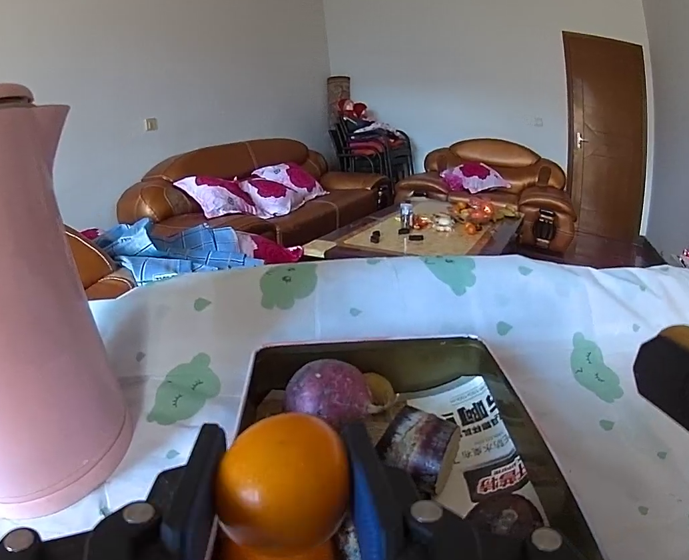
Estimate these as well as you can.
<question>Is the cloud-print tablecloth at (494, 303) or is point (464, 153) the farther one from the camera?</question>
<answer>Point (464, 153).</answer>
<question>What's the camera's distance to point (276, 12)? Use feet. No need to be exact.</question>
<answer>11 feet.</answer>
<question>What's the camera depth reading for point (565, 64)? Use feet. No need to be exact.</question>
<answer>11 feet.</answer>
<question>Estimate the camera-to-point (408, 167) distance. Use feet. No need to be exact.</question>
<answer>14 feet.</answer>
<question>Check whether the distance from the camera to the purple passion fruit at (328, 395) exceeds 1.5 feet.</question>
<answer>No.</answer>
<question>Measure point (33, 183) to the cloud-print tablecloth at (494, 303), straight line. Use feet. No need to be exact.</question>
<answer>1 foot.</answer>
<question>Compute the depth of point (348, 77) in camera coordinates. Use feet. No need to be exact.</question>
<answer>14 feet.</answer>
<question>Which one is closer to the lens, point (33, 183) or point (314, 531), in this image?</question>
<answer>Point (314, 531).</answer>
